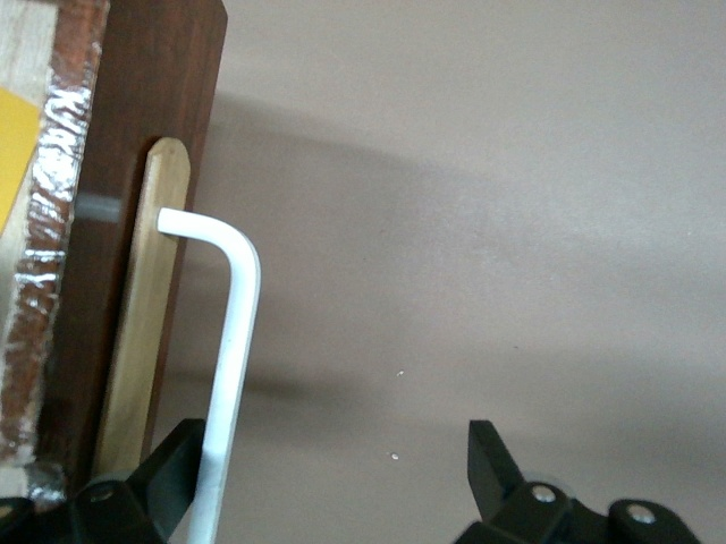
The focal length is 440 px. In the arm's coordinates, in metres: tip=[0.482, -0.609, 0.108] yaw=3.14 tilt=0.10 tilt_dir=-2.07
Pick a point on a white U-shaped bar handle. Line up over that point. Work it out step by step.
White U-shaped bar handle: pixel (179, 223)
Where the gripper would land: (342, 373)
Error right in the image ≈ -0.045 m
Error up in the image ≈ 0.079 m
Image right, in the arm's axes = (cos(yaw), sin(yaw)) = (cos(3.14), sin(3.14)) = (-1.000, 0.002)
Image up, in the arm's axes = (-sin(yaw), cos(yaw)) = (-0.002, -1.000)
Move = error right * image right + error up * image up = -0.045 * (-1.000, 0.002) + 0.079 * (-0.002, -1.000) = (0.045, -0.079) m
Target = tip + move = (0.482, -0.609) + (0.045, -0.079) = (0.527, -0.688) m
Distance to move = sqrt(0.045^2 + (-0.079)^2) = 0.091 m
Already lined up (within 0.02 m)? 0.091 >= 0.02, so no
